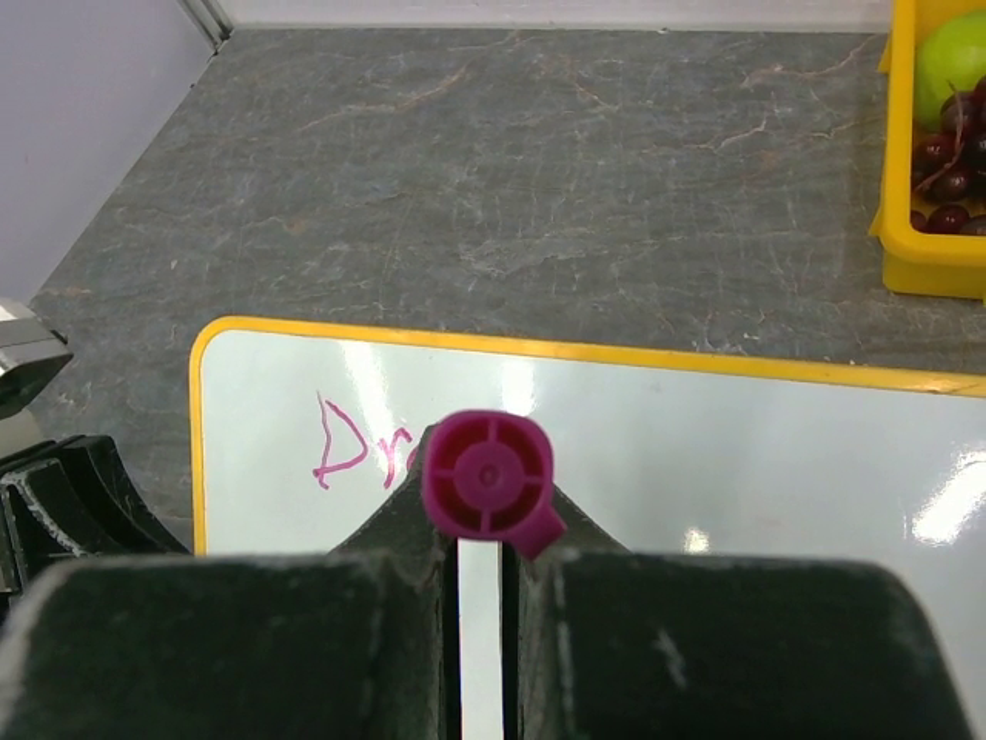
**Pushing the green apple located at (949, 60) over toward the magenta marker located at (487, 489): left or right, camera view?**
left

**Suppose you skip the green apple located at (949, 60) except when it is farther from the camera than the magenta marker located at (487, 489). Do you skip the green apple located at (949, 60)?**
no

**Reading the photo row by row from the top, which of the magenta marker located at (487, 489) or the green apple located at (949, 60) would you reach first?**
the green apple

